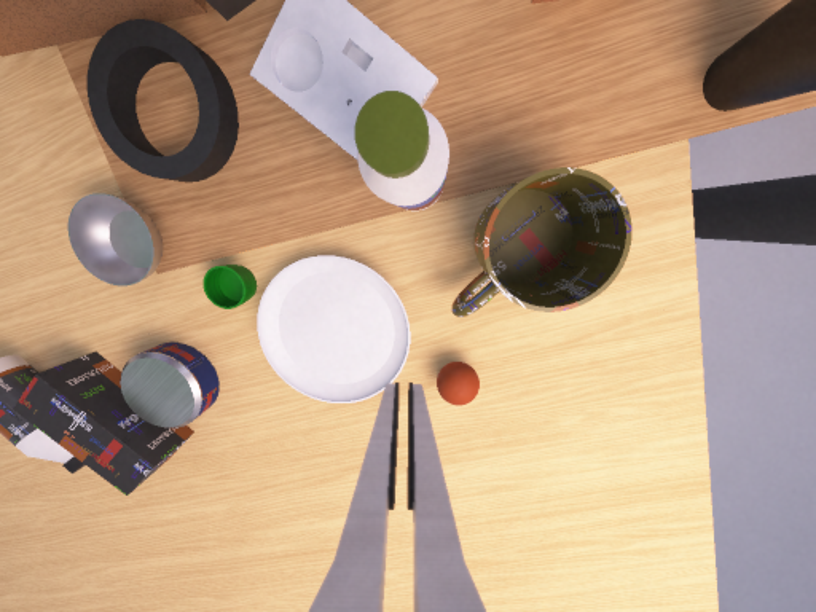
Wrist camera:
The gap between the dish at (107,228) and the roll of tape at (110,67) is 0.029 metres.
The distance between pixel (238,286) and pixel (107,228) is 0.135 metres.
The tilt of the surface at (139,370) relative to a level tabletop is 1 deg.
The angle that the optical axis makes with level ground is 74 deg.
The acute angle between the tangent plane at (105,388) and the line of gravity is 0 deg.
